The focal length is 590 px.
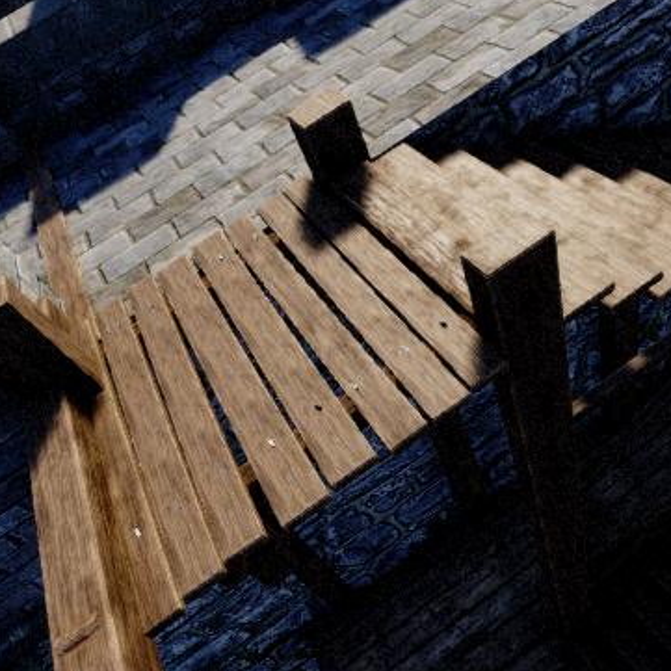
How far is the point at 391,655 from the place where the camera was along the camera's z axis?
798cm

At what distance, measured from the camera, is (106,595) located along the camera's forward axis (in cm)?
239

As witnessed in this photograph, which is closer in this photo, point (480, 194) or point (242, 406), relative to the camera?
point (242, 406)

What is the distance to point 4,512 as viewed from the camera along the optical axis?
3816mm

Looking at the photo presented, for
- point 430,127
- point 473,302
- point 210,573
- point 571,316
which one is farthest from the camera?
point 430,127

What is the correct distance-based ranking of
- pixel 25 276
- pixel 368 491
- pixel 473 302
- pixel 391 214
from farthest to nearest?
pixel 368 491 > pixel 25 276 > pixel 391 214 > pixel 473 302

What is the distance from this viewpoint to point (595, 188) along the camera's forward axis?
13.4 feet

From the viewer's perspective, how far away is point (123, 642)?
7.60ft

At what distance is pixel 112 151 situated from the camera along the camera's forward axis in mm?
5472

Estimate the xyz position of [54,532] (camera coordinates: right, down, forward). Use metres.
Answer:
(-1.22, 0.83, 2.61)

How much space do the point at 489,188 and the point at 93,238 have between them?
3056mm

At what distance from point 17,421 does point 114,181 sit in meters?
2.51

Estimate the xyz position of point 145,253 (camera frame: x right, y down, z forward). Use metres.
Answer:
(-1.41, -0.62, 4.26)

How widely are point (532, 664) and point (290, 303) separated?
621 centimetres

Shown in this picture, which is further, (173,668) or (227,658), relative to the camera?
(227,658)

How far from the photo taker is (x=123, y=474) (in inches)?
117

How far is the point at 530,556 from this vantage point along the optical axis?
813 cm

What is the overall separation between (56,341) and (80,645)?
1446 mm

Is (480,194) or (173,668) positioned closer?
(480,194)

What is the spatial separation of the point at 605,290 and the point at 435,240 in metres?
0.84

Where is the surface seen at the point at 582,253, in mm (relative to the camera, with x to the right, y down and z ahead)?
(1337, -470, 3329)

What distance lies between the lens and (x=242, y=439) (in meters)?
2.88

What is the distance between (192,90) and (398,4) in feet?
7.14
